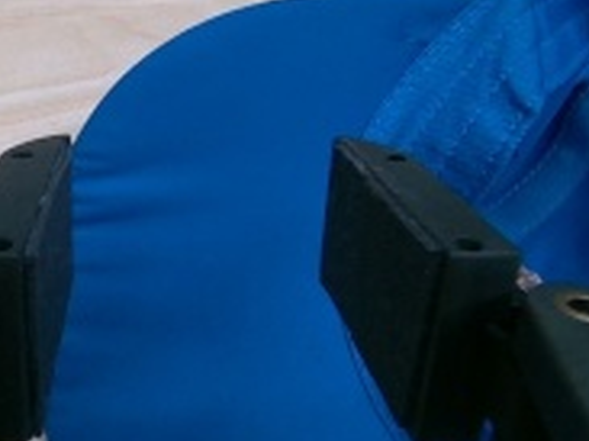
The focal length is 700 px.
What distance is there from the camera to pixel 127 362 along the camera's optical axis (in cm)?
14.4

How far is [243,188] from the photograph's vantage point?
6.17 inches

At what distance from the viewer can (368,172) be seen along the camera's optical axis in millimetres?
100

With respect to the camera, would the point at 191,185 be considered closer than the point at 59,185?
No

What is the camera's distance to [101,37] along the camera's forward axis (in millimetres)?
204

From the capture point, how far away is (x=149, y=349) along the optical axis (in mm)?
147

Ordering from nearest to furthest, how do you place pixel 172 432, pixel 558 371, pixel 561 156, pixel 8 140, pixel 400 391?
pixel 558 371 → pixel 400 391 → pixel 172 432 → pixel 8 140 → pixel 561 156

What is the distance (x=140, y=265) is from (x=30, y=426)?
0.070 metres

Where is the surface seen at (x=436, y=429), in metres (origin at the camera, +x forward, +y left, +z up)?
(0.088, -0.016, -0.025)

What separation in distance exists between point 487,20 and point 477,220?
0.347 feet

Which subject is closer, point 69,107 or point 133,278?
point 133,278

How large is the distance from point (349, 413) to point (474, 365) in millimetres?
75

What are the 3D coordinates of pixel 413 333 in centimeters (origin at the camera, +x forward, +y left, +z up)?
(8.6, -1.3, -1.3)

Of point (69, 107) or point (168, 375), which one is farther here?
point (69, 107)

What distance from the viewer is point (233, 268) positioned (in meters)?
0.156

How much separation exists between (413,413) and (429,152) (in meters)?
0.096

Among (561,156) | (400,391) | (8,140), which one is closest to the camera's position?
(400,391)

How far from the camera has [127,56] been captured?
0.203m

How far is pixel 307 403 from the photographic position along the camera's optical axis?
154 mm

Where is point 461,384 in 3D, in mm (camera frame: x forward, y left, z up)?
(87, -19, -19)

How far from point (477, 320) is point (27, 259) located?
5.1 cm

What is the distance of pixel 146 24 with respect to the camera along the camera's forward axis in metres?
0.212

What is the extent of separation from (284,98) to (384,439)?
0.251 feet
